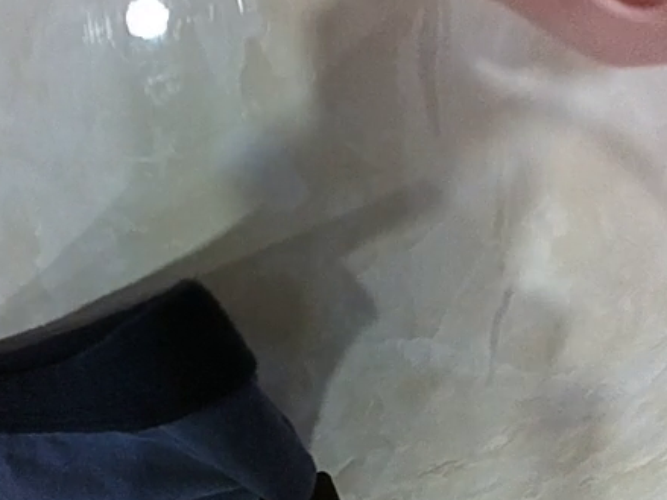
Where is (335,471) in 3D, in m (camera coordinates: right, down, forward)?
(0.001, 0.074, 0.162)

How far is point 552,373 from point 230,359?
10.4cm

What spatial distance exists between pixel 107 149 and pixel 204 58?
32 millimetres

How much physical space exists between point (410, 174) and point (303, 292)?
41 millimetres

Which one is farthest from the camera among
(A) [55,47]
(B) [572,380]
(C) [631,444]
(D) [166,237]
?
(C) [631,444]

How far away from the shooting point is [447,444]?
16.4 cm

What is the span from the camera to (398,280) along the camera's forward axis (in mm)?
137

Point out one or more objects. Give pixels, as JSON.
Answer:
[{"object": "dark collar band", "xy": [34, 368]}]

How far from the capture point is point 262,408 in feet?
0.459

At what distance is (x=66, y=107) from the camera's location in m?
0.108

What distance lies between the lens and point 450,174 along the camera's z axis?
0.128 metres

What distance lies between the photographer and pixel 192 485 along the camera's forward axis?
0.144 meters

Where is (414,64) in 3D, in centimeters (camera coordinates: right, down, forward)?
(1.9, -4.4, 11.7)

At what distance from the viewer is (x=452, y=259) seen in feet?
0.450

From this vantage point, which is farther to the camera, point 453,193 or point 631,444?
point 631,444

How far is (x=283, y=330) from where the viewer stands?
5.45 inches

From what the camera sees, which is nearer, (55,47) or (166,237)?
(55,47)

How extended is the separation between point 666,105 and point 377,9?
0.093 meters
